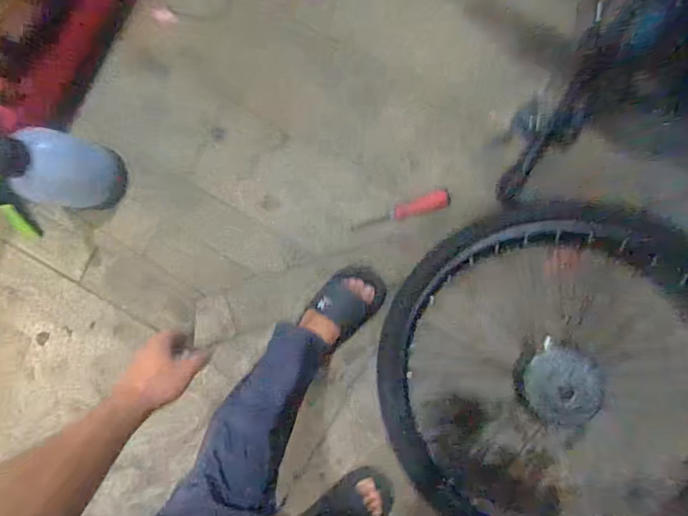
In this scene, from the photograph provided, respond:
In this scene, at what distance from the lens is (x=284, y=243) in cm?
94.8

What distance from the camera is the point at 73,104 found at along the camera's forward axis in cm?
95.8

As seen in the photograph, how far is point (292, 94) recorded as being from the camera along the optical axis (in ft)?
3.001

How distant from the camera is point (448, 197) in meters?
0.871

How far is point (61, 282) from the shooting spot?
984 mm

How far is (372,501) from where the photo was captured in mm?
903

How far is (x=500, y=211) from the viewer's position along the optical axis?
2.789 ft

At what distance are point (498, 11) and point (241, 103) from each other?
0.533 m

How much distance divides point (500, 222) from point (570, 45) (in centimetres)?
35.2

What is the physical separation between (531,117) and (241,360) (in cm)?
74.2

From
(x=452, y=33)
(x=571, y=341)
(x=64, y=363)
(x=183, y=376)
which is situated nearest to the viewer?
(x=183, y=376)

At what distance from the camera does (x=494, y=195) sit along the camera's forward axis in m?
0.860

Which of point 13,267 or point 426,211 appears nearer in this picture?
point 426,211

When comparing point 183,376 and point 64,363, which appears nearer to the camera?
point 183,376

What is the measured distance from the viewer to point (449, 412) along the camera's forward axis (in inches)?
37.67

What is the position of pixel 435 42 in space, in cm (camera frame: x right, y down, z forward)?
(17.7, -42.0, 88.2)

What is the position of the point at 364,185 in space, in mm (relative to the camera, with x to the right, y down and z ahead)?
(42, -147, 914)

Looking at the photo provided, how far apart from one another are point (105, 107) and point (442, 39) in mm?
719

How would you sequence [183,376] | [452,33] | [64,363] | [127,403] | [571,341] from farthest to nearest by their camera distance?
[64,363] → [452,33] → [571,341] → [183,376] → [127,403]

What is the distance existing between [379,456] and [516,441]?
0.877 feet

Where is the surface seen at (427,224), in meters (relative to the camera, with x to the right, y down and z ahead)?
(0.160, -0.066, 0.877)

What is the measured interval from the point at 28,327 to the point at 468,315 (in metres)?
0.964

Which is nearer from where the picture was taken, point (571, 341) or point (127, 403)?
point (127, 403)
